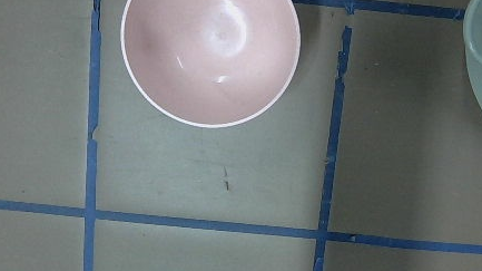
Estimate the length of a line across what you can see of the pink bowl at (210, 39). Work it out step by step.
Real size ≈ 15.0 cm
Edge pixels: (121, 37), (299, 37)
Size in the image = 299 - 121 = 178 px
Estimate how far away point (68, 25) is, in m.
0.493
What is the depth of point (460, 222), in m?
0.531
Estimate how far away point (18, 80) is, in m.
0.504
